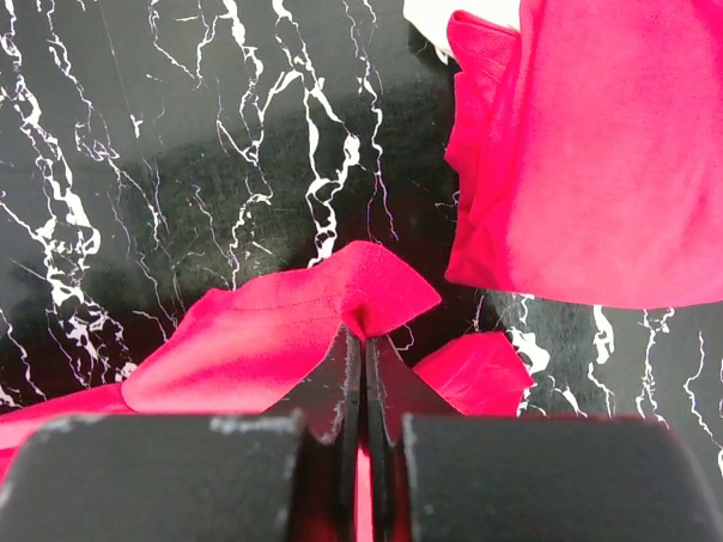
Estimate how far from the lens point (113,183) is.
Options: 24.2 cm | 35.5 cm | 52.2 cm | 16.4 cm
35.5 cm
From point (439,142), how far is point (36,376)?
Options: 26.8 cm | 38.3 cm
38.3 cm
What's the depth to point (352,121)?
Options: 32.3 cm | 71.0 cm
32.3 cm
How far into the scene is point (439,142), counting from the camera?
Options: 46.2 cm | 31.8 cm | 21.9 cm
31.8 cm
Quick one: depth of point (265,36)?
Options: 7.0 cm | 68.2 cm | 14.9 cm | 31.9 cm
31.9 cm
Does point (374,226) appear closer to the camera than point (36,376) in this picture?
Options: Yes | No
Yes
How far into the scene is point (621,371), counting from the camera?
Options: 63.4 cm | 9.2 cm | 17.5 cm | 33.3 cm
33.3 cm
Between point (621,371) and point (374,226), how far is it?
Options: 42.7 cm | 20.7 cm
20.7 cm
